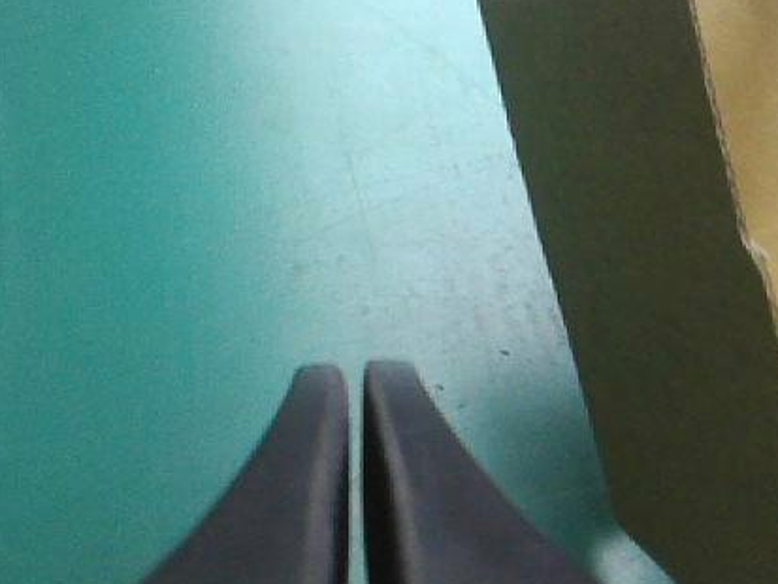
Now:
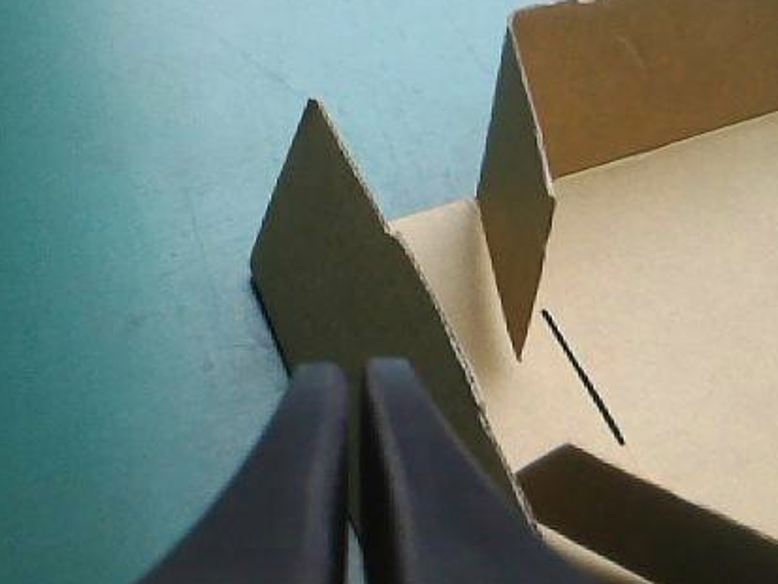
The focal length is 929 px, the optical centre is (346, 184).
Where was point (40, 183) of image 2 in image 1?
[215, 143]
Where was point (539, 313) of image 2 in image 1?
hidden
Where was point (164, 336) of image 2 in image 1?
[326, 282]
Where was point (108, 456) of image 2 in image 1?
[275, 386]
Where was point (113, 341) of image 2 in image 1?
[280, 285]
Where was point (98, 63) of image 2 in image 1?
[267, 36]
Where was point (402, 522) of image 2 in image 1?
on the gripper
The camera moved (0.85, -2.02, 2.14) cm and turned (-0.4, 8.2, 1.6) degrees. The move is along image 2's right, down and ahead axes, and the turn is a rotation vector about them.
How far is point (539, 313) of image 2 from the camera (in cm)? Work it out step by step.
Match in image 1: hidden, so can't triangulate
Depth by eye ≈ 38.2 cm
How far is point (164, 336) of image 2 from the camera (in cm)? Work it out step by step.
Match in image 1: (326, 282)
Lens distortion: small
Corrected for the turn = (326, 282) rotated by (0.4, -8.2, -1.6) degrees = (194, 279)
Parallax in y = 279 − 336 = -57 px
Pixels from centre = 279 − 184 = 95 px
Depth = (focal length × move down − pixels from centre × move ahead) ÷ parallax = (929 × (-2.02) − 95 × 2.14) ÷ (-57) = (-1876.58 − 203.3) ÷ (-57) = -2079.88 ÷ (-57) = 36.5 cm
